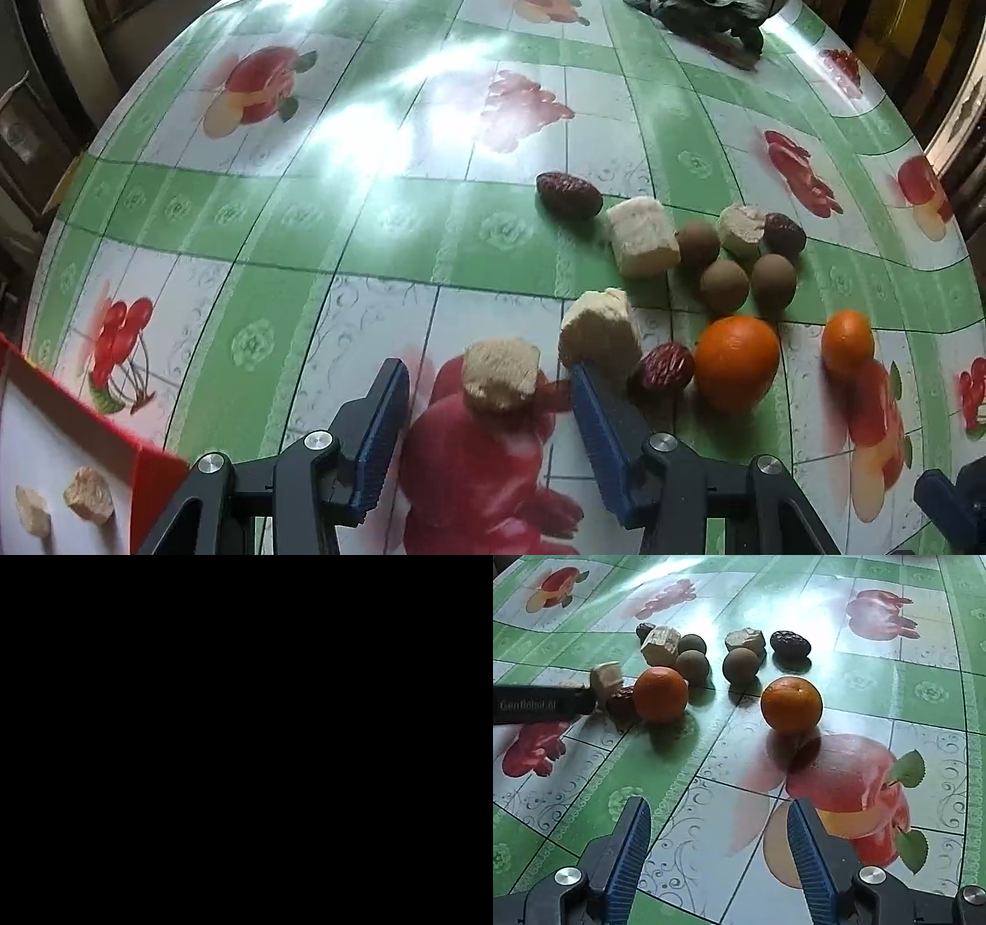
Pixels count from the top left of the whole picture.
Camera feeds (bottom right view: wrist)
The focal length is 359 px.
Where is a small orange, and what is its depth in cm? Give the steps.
Position in the image: (792, 705)
Edge pixels: (769, 683), (815, 729)
Size in the image = sqrt((815 - 769)^2 + (729 - 683)^2) = 65 px
True size ≈ 3.5 cm
Distance from the camera = focal length * true size / size in the image = 359 * 3.5 / 65 = 19.3 cm
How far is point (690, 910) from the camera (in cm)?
13.9
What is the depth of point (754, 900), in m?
0.138
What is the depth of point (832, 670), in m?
0.233
